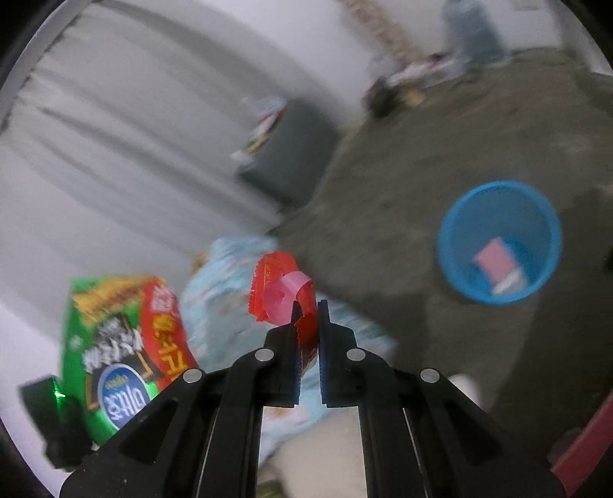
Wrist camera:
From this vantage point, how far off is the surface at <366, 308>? 0.755 metres.
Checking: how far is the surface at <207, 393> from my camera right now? 0.067 metres.
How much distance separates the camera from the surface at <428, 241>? 0.682 metres.
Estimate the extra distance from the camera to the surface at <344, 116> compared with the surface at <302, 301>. 1.170 metres.
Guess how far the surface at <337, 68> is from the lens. 1.116 metres.
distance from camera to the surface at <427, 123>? 0.855 metres.
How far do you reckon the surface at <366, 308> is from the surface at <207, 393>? 0.732 metres.
